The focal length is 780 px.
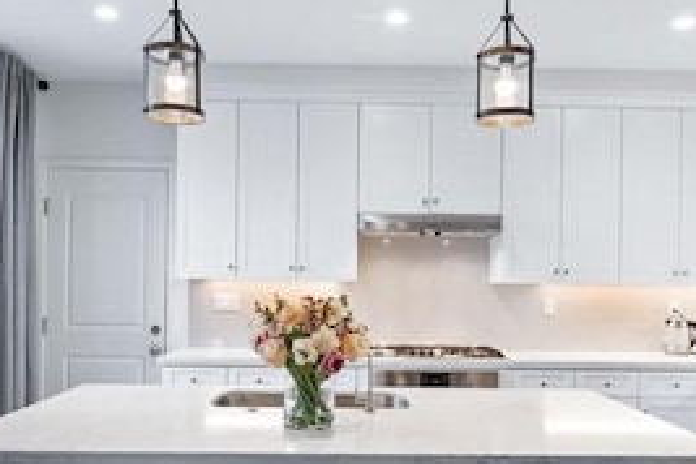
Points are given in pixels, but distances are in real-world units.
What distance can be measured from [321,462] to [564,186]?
332 cm

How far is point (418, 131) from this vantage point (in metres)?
4.92

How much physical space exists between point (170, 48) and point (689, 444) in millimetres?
1946

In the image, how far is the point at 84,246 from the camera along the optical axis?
5.22 metres

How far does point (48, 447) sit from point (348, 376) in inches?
102

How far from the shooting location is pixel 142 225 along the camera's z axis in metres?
5.25

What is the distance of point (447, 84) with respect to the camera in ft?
16.1

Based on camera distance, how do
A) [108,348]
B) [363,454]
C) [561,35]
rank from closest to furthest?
[363,454]
[561,35]
[108,348]

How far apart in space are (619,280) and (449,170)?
126 centimetres

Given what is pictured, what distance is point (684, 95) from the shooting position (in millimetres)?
4931

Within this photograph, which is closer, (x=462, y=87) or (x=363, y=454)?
(x=363, y=454)

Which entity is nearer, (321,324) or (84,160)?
(321,324)

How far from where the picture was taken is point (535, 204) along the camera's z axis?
491 cm

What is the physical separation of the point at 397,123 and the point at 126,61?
66.0 inches

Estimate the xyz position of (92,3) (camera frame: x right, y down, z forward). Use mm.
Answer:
(-1208, -1070, 3792)

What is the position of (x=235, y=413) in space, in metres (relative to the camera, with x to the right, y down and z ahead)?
(-0.37, 0.61, 2.58)

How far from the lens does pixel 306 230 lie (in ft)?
16.0

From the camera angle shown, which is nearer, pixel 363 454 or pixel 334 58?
pixel 363 454

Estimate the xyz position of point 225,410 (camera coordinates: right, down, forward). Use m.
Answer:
(-0.41, 0.61, 2.63)

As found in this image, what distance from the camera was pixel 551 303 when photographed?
17.1 ft

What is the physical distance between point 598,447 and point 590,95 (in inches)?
128

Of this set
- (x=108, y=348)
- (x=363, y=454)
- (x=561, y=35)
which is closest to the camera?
(x=363, y=454)

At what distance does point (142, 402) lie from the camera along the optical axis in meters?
2.74
